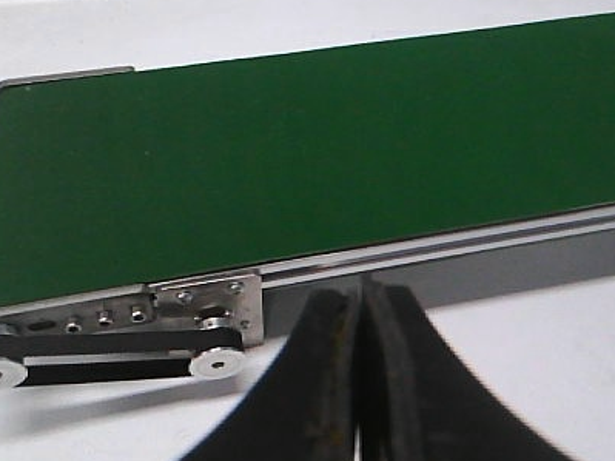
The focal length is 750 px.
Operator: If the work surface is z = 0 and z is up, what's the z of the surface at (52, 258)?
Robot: 6.9 cm.
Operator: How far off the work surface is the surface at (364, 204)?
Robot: 6.7 cm.
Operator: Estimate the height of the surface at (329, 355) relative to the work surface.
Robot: 28.4 cm.
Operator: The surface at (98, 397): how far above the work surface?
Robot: 0.0 cm.
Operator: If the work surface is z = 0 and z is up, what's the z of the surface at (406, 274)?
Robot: 3.8 cm.
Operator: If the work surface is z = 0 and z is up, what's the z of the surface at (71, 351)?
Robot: 6.0 cm.
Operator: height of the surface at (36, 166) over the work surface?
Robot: 6.8 cm.
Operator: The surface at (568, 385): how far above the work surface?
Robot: 0.0 cm.
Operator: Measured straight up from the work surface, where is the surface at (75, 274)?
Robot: 6.9 cm.
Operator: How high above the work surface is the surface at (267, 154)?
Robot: 6.7 cm.
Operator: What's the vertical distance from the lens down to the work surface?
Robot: 37.3 cm.
